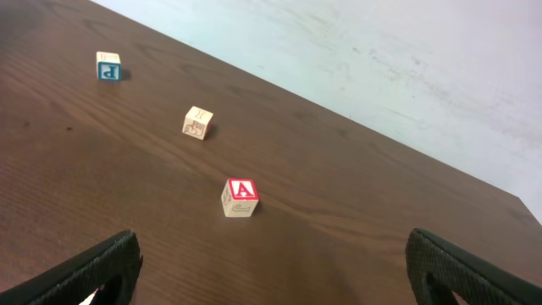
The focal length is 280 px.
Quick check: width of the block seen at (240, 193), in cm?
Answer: 4.2 cm.
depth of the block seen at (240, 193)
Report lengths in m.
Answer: 0.289 m.
